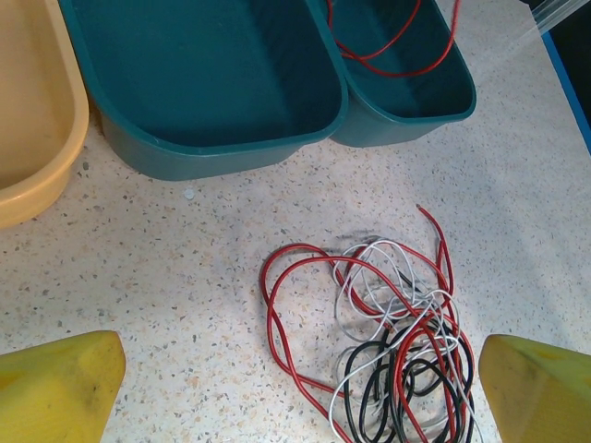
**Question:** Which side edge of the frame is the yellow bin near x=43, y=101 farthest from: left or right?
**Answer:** right

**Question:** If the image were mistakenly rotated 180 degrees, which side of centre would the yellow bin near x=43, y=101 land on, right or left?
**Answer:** right

